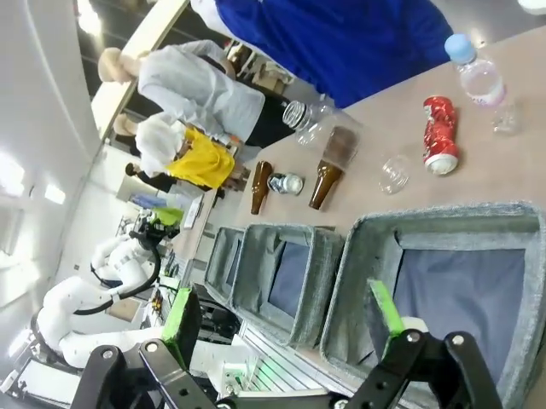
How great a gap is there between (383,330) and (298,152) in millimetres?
850

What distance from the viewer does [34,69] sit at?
2033 mm

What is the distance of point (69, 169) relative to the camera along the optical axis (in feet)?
13.544

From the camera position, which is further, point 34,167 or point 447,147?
point 34,167

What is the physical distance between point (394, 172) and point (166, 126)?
2.247 meters

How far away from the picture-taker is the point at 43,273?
12.735 feet

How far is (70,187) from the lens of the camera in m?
4.421

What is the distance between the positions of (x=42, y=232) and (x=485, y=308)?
15.789 feet

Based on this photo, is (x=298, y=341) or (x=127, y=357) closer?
(x=127, y=357)

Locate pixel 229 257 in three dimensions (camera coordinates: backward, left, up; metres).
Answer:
(-1.079, 0.156, -0.169)

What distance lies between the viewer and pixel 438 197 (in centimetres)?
42.3

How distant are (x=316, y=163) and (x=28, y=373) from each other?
15.229 ft

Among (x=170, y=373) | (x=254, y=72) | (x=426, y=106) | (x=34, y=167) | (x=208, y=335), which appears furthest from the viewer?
(x=254, y=72)

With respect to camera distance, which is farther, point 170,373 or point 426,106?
point 426,106

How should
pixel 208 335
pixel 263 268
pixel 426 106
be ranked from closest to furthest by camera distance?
pixel 426 106 → pixel 263 268 → pixel 208 335

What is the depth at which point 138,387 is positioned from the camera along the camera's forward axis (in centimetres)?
9.1

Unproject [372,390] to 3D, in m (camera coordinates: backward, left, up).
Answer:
(-0.073, -0.028, -0.050)

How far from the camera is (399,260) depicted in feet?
1.437

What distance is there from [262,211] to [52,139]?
351.7 cm

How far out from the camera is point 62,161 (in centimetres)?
372.1

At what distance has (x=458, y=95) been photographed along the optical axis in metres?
0.436

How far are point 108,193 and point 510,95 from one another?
6.218m

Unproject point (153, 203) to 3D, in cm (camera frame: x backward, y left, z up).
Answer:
(-549.2, 221.8, 12.5)
